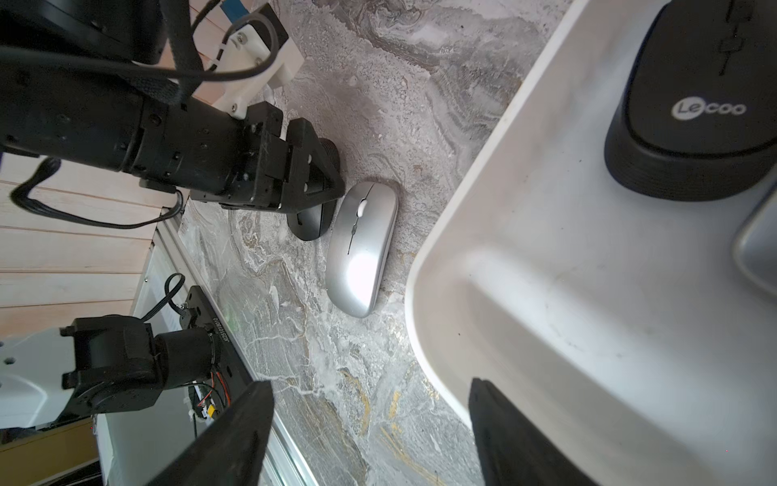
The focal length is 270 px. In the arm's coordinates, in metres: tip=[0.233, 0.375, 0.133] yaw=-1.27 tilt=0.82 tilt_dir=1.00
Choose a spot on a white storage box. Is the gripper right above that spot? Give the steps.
White storage box: pixel (525, 260)
Spot straight below the gripper: (438, 356)
Gap right in the picture ~ 0.037 m
Gap up in the picture ~ 0.049 m
Picture right, in the arm's axes = (cos(yaw), sin(yaw)) = (cos(-1.27), sin(-1.27)) = (0.296, -0.955)
Picture up, in the arm's axes = (-sin(yaw), cos(yaw)) = (0.955, 0.296)
Move = gap right * picture right + gap up * picture up = 0.037 * (0.296, -0.955) + 0.049 * (0.955, 0.296) = (0.058, -0.021) m
Target = tip + move = (0.233, 0.375) + (0.058, -0.021) = (0.291, 0.354) m
Length of the move = sqrt(0.058**2 + (-0.021)**2) = 0.062 m
Lined up (within 0.02 m)? 0.062 >= 0.02, so no
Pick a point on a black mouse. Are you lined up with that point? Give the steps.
Black mouse: pixel (694, 139)
Spot straight below the gripper: (438, 356)
Gap right in the picture ~ 0.107 m
Gap up in the picture ~ 0.094 m
Picture right, in the arm's axes = (cos(yaw), sin(yaw)) = (cos(-1.27), sin(-1.27)) = (0.296, -0.955)
Picture up, in the arm's axes = (-sin(yaw), cos(yaw)) = (0.955, 0.296)
Move = gap right * picture right + gap up * picture up = 0.107 * (0.296, -0.955) + 0.094 * (0.955, 0.296) = (0.121, -0.074) m
Target = tip + move = (0.233, 0.375) + (0.121, -0.074) = (0.354, 0.301) m
Length of the move = sqrt(0.121**2 + (-0.074)**2) = 0.142 m
Lined up (within 0.02 m)? 0.142 >= 0.02, so no
